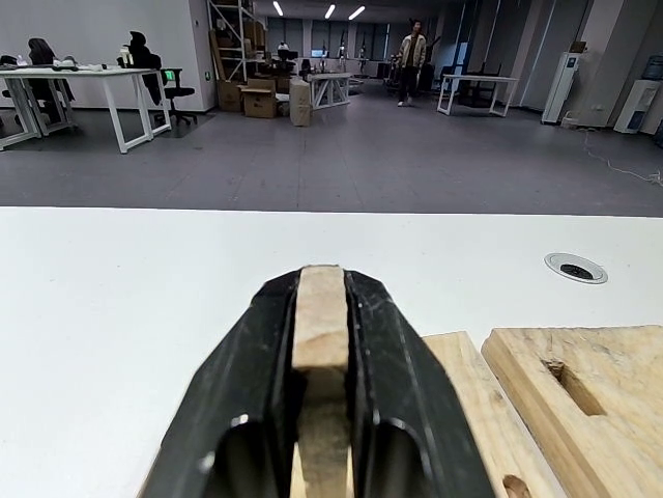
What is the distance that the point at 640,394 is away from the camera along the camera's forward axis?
16.3cm

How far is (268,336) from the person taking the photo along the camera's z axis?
63 mm

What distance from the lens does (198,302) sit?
243 mm

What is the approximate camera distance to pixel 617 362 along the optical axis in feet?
0.591

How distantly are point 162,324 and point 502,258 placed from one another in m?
0.309

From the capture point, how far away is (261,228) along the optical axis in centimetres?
33.7

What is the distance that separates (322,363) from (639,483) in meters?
0.165

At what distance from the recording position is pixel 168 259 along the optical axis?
0.286m

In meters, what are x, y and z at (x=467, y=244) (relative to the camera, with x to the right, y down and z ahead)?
(0.143, -0.023, 0.333)

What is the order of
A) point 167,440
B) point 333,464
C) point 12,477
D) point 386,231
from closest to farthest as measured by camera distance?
1. point 167,440
2. point 333,464
3. point 12,477
4. point 386,231

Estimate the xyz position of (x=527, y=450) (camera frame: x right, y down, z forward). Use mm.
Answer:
(88, 84, 142)

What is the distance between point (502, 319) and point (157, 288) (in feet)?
0.905

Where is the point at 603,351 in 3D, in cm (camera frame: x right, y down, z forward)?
(16.0, 5.1, 18.6)

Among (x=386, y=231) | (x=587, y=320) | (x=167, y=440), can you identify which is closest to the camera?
(x=167, y=440)

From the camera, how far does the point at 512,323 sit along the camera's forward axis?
24.2 centimetres

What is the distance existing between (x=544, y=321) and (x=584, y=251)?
0.147m

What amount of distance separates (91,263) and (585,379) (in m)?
0.373

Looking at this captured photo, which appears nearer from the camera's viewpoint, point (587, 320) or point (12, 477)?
point (12, 477)

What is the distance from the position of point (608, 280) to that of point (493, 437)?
245 millimetres

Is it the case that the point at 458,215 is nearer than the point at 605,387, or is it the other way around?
the point at 605,387

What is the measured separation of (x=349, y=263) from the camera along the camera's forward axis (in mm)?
296

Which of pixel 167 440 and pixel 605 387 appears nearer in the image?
pixel 167 440

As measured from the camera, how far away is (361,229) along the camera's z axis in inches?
13.60
